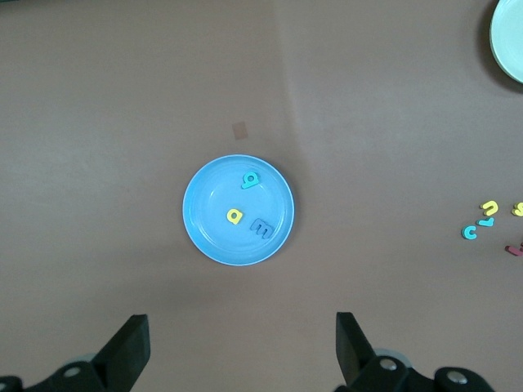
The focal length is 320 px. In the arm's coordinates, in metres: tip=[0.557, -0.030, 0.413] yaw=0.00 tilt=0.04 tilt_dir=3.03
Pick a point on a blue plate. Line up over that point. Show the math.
Blue plate: pixel (206, 200)
Going straight down, the gripper lands at: (266, 214)
Offset right in the picture ≈ -0.109 m
Offset up in the picture ≈ 0.028 m
Picture right, in the arm's axes = (cos(yaw), sin(yaw)) = (cos(0.00), sin(0.00)) = (1.000, 0.000)
Picture up, in the arm's axes = (-sin(yaw), cos(yaw)) = (0.000, 1.000)
Move = offset right × picture right + offset up × picture up = -0.109 × (1.000, 0.000) + 0.028 × (0.000, 1.000) = (-0.109, 0.028) m
Goal = tip + move = (0.557, -0.030) + (-0.109, 0.028) = (0.448, -0.002) m
Length of the move = √((-0.109)² + 0.028²) = 0.113 m
Lined up before the move (within 0.02 m)? 0.113 ≥ 0.02, so no
